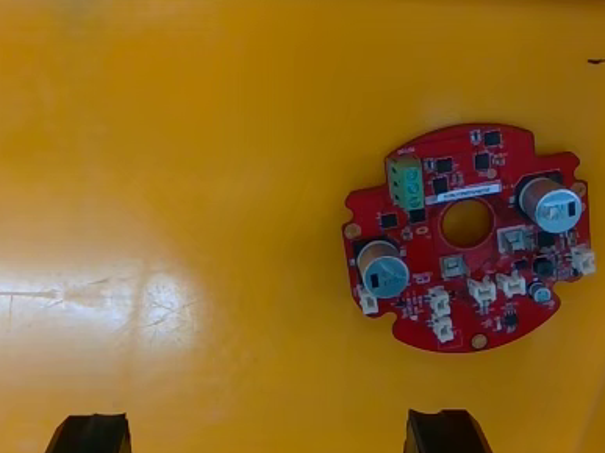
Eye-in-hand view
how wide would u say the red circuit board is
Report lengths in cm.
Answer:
9.1 centimeters.
